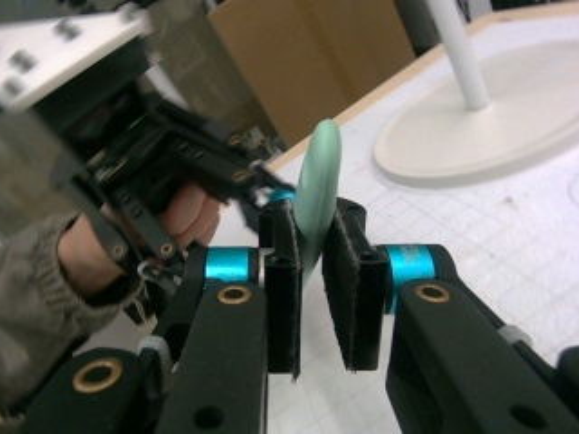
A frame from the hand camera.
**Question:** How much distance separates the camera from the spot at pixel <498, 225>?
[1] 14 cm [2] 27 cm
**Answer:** 2

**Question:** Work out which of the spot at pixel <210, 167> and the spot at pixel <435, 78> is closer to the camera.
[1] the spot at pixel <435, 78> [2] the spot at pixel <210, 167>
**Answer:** 2

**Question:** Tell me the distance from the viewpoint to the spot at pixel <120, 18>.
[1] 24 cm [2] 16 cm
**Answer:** 2

